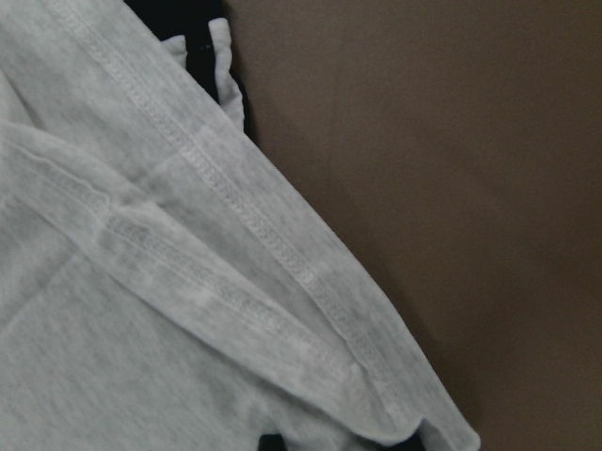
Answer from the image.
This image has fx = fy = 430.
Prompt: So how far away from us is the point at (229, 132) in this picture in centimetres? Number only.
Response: 15.4

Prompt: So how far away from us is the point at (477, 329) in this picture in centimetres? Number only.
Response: 14.8

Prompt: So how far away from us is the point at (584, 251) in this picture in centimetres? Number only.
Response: 14.5

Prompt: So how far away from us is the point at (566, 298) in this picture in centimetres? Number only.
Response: 14.5

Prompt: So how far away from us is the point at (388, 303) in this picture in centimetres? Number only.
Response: 14.6

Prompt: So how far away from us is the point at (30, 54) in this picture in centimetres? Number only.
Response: 16.2

